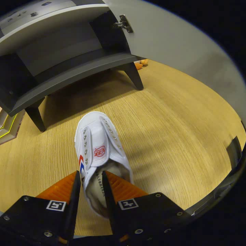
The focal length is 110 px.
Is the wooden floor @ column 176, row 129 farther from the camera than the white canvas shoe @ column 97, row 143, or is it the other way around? The wooden floor
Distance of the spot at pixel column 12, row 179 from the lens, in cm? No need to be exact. 15 centimetres
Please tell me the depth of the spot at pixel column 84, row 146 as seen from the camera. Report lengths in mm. 139 millimetres
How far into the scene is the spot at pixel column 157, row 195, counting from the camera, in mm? 76 millimetres
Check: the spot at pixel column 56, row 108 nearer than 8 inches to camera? No
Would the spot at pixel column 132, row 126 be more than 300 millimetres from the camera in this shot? No
